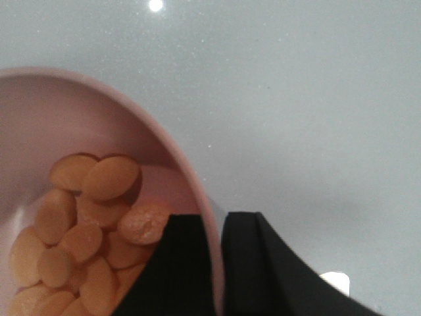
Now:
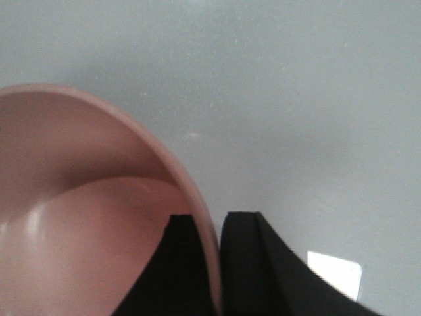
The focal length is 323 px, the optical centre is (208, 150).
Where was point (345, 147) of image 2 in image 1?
[329, 150]
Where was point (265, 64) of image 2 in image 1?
[217, 55]
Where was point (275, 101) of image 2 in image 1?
[235, 100]
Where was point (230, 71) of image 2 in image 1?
[173, 67]
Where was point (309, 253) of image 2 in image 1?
hidden
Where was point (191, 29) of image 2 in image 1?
[117, 18]
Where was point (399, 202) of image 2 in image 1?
[405, 215]
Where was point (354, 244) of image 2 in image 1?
[356, 277]
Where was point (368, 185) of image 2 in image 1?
[363, 197]
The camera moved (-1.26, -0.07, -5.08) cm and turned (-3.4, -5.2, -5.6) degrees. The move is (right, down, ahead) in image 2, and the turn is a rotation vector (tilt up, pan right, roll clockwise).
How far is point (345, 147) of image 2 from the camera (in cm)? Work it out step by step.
Match in image 1: (329, 150)
Lens distortion: small
Corrected for the turn = (329, 150) rotated by (3.4, 5.2, 5.6) degrees = (364, 144)
Parallax in x = 364 - 345 = 19 px
Pixels from centre = 364 - 208 = 156 px
Depth = (focal length * move right - pixels from centre * move ahead) / parallax = (323 * (-1.26) - 156 * (-5.08)) / 19 = (-406.98 - (-792.48)) / 19 = 385.5 / 19 = 20.3 cm
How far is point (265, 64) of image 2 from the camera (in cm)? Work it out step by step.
Match in image 1: (217, 55)
Lens distortion: small
Corrected for the turn = (217, 55) rotated by (3.4, 5.2, 5.6) degrees = (257, 36)
Parallax in y = 36 - 64 = -28 px
Pixels from centre = 36 - 150 = -114 px
Depth = (focal length * move down - pixels from centre * move ahead) / parallax = (323 * (-0.07) - (-114) * (-5.08)) / (-28) = (-22.61 - 579.12) / (-28) = -601.73 / (-28) = 21.5 cm
